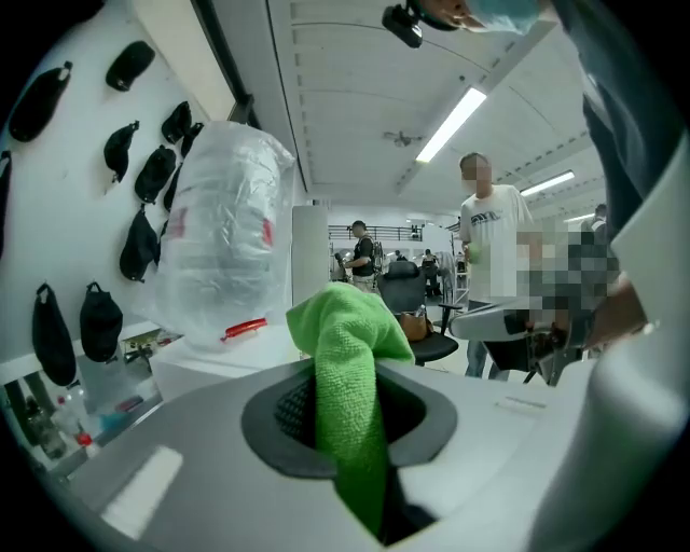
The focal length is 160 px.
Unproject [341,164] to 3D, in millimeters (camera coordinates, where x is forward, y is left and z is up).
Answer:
(2466, 62, 1918)

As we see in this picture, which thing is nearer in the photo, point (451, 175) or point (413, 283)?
point (413, 283)

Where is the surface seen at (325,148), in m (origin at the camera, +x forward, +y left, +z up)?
(2.046, 0.295, 1.908)

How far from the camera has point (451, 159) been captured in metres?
2.04

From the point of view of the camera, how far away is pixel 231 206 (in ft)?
0.80

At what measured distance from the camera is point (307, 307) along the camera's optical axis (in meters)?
0.11

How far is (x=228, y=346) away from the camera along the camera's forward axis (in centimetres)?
26.9

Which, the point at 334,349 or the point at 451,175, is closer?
the point at 334,349

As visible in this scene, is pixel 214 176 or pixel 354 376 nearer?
pixel 354 376

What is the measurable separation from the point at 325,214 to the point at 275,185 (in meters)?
1.55

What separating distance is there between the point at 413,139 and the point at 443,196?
2.11 m

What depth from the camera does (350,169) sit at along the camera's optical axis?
2627 millimetres

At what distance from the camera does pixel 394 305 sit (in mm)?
1479

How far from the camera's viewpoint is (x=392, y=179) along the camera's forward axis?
9.474ft

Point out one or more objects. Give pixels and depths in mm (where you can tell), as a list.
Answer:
- cloth (350, 378): 69 mm
- bottle (44, 430)

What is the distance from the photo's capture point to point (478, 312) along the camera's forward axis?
0.469 feet

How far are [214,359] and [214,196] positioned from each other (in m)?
0.29

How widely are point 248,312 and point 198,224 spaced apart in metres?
0.19
